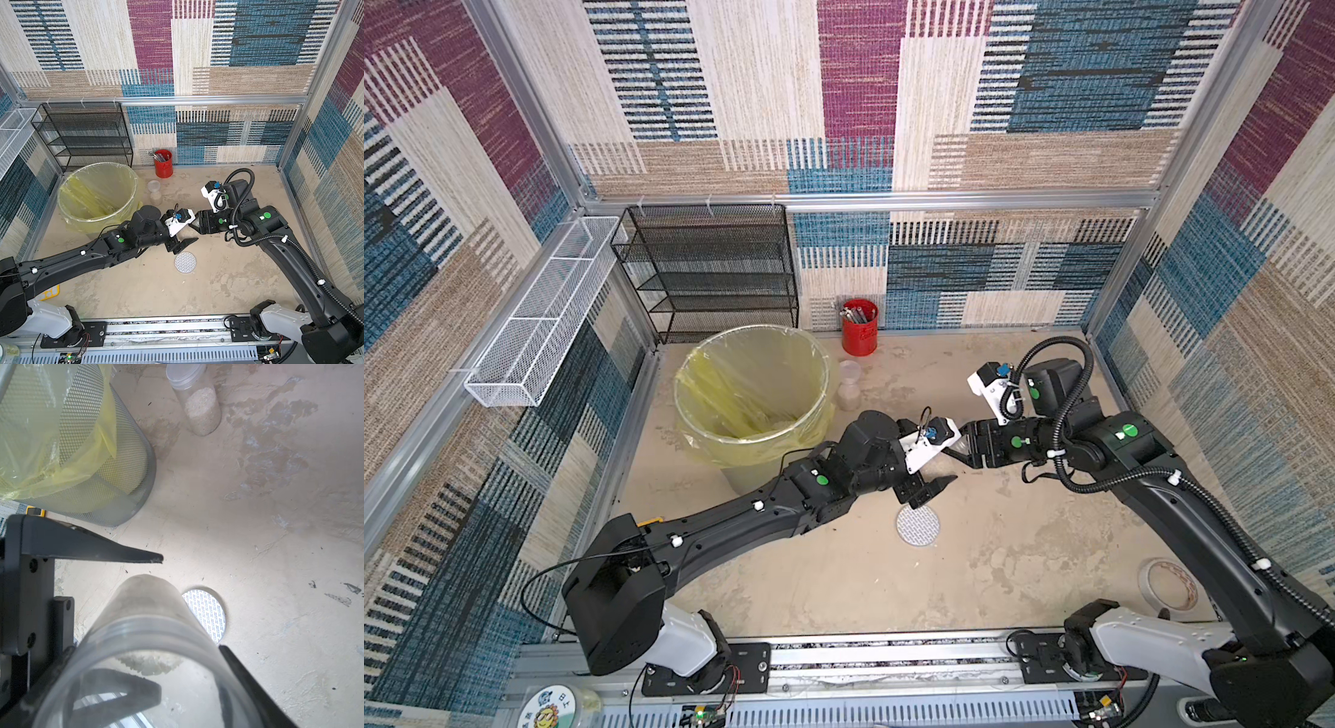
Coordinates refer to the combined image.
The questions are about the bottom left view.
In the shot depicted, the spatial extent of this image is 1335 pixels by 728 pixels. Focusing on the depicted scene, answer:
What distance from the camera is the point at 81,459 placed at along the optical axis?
0.794 feet

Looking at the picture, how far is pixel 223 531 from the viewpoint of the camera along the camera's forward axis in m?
0.349

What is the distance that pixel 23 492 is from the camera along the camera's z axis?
0.722 feet

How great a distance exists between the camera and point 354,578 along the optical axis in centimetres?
28.7

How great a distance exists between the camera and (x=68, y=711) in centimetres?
7.3

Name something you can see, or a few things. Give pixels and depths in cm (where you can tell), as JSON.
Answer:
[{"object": "little rice", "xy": [148, 663]}, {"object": "bin", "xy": [132, 468], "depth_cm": 34.2}]

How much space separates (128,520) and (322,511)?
319 mm

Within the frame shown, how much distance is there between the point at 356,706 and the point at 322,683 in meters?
0.032

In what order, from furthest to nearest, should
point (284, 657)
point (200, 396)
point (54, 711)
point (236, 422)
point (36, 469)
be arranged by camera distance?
point (236, 422), point (200, 396), point (284, 657), point (36, 469), point (54, 711)

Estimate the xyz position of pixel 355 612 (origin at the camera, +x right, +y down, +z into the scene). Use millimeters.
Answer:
(200, 73, 282)

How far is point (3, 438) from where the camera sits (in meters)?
0.166

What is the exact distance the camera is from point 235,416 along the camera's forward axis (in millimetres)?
377

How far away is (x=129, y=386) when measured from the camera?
0.491 meters

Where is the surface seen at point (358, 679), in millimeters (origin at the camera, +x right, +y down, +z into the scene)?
(196, 141, 273)

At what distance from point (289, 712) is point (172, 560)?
0.243 m

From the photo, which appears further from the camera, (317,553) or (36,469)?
(317,553)

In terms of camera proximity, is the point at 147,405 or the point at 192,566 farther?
the point at 147,405

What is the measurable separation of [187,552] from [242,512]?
106 millimetres
